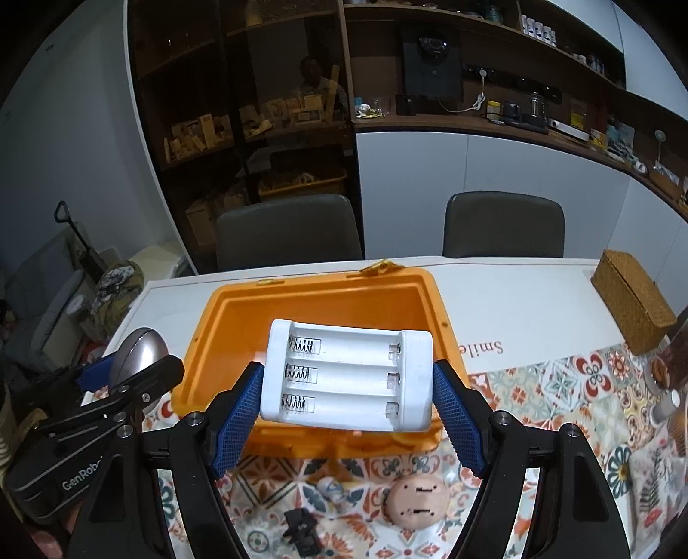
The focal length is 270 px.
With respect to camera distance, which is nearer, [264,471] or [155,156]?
[264,471]

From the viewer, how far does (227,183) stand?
1.10 m

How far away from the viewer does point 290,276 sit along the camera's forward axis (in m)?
0.58

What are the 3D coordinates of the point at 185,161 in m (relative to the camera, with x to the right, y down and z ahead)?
(-0.681, -0.565, 0.852)

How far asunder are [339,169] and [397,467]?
1.11m

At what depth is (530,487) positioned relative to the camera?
0.715 ft

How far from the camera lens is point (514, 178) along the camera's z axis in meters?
0.81

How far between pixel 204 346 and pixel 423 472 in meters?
0.31

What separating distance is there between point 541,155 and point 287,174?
1.09 metres

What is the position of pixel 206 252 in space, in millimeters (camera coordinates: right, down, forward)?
(-699, -218, 1166)

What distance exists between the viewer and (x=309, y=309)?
0.35 meters

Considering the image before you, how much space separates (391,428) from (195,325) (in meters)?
0.52

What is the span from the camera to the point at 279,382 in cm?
10.7

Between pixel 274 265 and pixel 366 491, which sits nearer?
pixel 366 491

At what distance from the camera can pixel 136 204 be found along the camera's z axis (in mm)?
1203

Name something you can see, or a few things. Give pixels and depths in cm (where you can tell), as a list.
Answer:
- white battery holder [348,374]: 11.5 cm
- small black clip [301,527]
- patterned mat [559,387]: 31.3 cm

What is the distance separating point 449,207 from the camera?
539 mm

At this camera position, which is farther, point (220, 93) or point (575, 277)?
point (220, 93)
